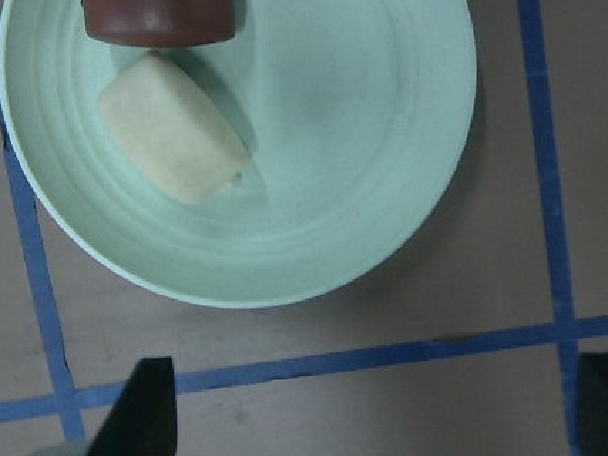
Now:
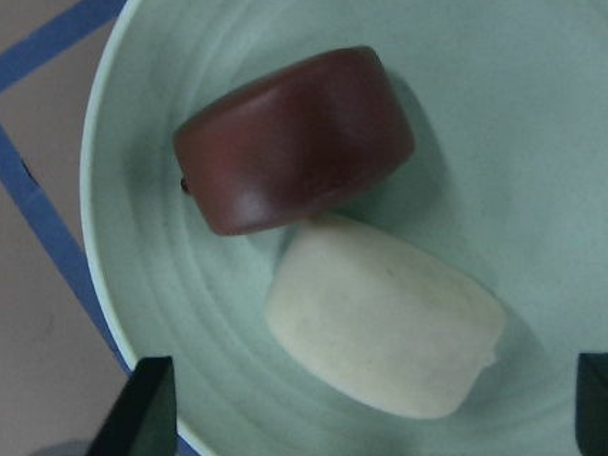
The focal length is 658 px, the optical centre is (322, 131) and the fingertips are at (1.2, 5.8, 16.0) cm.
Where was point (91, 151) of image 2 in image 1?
out of view
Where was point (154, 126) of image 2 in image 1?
out of view
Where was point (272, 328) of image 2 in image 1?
[98, 107]
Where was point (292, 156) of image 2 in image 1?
[151, 2]
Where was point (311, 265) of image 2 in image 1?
[136, 75]
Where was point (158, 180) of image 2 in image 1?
out of view
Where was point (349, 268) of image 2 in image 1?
[156, 82]
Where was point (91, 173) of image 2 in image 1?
out of view
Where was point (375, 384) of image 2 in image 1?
[142, 154]
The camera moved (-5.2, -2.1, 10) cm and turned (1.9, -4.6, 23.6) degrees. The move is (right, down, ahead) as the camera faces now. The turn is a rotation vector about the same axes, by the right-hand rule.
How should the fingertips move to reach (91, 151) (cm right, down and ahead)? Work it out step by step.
Same point in image 1: out of view, so can't triangulate
Depth by eye ≈ 17.8 cm
Right of the camera = (x - centre x) * depth / focal length = (91 - 322) * 17.8 / 658 = -6.2 cm
Down from the camera = (y - centre y) * depth / focal length = (151 - 131) * 17.8 / 658 = 0.5 cm
Offset = (right, down, depth) - fingertips = (-6.2, 0.5, 17.8) - (1.2, 5.8, 16.0) = (-7.4, -5.3, 1.8) cm
If I closed now, would that point be between the fingertips? no
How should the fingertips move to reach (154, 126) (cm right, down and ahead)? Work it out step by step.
Same point in image 1: out of view, so can't triangulate
Depth by eye ≈ 19.1 cm
Right of the camera = (x - centre x) * depth / focal length = (154 - 322) * 19.1 / 658 = -4.9 cm
Down from the camera = (y - centre y) * depth / focal length = (126 - 131) * 19.1 / 658 = -0.1 cm
Offset = (right, down, depth) - fingertips = (-4.9, -0.1, 19.1) - (1.2, 5.8, 16.0) = (-6.1, -5.9, 3.1) cm
If I closed now, would that point be between the fingertips? no
